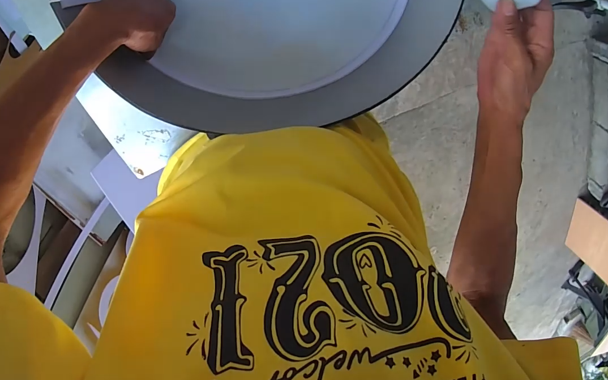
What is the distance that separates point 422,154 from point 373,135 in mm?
1184

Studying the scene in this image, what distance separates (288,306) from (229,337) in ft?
0.135

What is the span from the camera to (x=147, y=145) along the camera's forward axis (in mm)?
505

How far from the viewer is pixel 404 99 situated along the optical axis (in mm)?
1360

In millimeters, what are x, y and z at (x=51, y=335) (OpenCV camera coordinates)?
(-150, 90, 157)

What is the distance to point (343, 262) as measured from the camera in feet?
0.789

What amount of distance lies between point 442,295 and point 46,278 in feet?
3.632

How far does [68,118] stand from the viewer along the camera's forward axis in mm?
1005

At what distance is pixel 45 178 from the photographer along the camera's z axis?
0.975m

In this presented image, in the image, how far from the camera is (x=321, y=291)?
212mm

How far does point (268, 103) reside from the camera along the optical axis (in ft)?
1.514

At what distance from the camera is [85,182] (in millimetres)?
1038

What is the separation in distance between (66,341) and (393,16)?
52.7cm

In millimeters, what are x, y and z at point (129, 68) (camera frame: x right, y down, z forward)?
(-217, -162, 389)

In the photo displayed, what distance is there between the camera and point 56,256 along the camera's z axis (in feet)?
2.948

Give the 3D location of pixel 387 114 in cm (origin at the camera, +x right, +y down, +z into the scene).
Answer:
(35.1, -30.8, 138.8)
